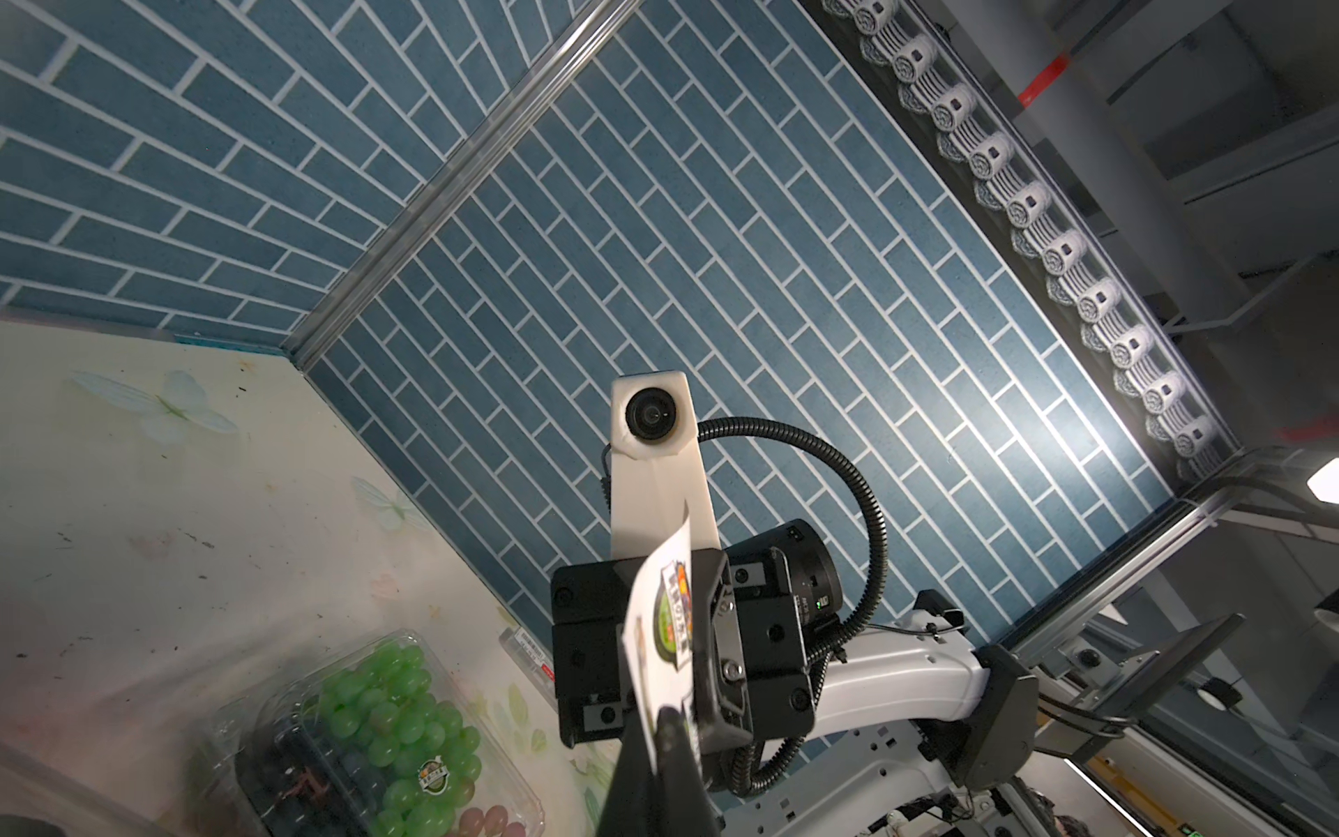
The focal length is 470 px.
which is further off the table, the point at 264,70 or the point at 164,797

point at 264,70

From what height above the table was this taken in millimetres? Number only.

356

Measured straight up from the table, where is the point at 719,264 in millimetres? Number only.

511

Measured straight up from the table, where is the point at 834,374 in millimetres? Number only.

539

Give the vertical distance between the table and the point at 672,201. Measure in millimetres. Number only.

514

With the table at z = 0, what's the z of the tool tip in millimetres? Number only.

314

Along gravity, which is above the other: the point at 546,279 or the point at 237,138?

point at 546,279

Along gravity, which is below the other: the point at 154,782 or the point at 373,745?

point at 154,782

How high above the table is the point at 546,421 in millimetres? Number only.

200

